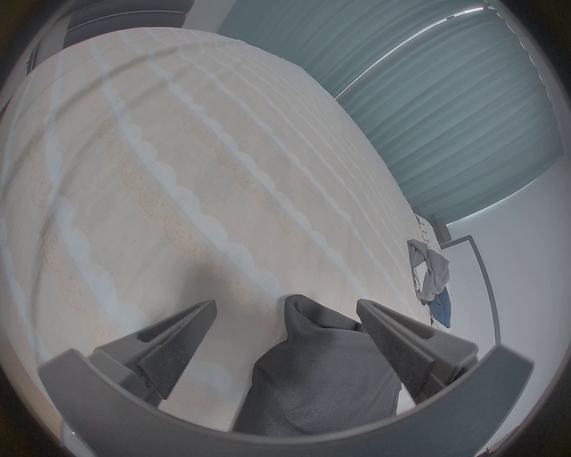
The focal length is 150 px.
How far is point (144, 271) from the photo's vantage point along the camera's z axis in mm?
69

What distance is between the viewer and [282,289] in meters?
0.12

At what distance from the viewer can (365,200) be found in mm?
317

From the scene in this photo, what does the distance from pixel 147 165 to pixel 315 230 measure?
0.556 ft

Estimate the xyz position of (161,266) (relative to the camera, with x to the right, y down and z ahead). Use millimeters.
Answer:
(-74, 22, 76)

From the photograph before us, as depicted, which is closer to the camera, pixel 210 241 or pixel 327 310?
pixel 210 241

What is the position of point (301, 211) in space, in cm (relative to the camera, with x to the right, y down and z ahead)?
(1.9, -1.9, 17.0)

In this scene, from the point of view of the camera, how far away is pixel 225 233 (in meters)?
0.11

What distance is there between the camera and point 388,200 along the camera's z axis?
0.50m

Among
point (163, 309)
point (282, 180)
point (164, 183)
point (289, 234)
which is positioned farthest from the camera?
point (282, 180)

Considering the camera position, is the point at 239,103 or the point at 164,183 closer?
the point at 164,183

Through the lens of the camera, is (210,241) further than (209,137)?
No

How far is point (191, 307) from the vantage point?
73mm

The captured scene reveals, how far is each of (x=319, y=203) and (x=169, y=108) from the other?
0.680ft

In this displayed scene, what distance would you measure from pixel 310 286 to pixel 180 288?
0.355 ft

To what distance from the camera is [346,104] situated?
104.1 cm

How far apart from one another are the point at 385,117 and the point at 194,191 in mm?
1541

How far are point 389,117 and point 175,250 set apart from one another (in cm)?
158.1

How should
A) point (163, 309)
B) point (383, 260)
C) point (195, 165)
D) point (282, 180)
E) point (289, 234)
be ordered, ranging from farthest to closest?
1. point (383, 260)
2. point (282, 180)
3. point (289, 234)
4. point (195, 165)
5. point (163, 309)

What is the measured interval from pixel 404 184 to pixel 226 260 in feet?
5.68

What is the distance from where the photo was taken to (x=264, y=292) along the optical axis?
0.366ft

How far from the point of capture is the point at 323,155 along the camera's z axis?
10.47 inches

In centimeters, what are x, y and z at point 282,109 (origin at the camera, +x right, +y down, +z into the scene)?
(-0.3, -22.6, 24.8)
